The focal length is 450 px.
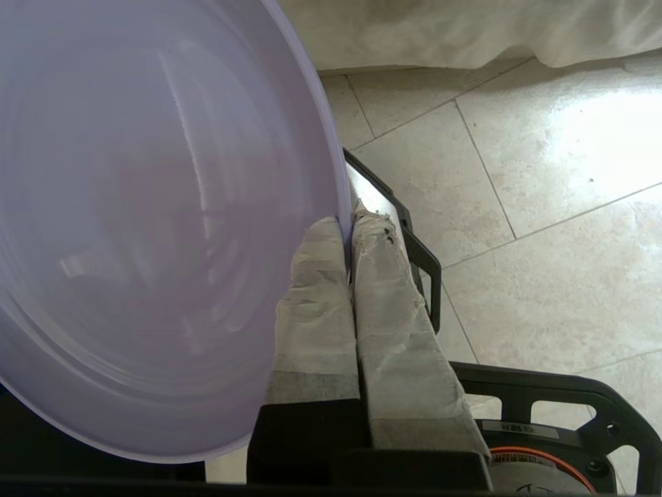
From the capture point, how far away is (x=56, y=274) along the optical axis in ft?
0.637

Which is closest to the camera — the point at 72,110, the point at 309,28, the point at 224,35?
the point at 224,35

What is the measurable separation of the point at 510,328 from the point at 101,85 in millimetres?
1012

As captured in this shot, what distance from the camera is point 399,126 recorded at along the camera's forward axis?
98.1cm

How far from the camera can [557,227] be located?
948 mm

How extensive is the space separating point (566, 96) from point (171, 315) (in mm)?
940

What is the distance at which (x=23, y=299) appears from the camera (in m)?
0.192

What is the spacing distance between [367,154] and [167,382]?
0.876 m

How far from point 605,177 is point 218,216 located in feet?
3.121

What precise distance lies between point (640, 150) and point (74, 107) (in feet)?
3.316

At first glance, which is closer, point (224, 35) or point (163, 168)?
point (224, 35)

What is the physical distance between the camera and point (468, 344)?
1048mm

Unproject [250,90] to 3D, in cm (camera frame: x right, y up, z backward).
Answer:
(-2.7, 5.3, -14.7)

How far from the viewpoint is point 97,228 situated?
0.192 m

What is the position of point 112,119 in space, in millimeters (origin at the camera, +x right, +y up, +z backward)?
(-87, 52, -173)

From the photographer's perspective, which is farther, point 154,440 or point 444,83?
point 444,83

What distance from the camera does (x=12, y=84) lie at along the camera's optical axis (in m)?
0.167

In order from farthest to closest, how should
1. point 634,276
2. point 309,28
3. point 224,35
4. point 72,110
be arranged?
point 634,276 > point 309,28 > point 72,110 > point 224,35

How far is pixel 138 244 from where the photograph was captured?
0.190m

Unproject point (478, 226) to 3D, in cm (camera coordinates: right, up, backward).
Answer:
(32.2, 4.7, -98.6)

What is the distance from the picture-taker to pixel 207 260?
0.182 metres

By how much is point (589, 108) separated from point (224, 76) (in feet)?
3.087

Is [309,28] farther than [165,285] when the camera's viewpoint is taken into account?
Yes
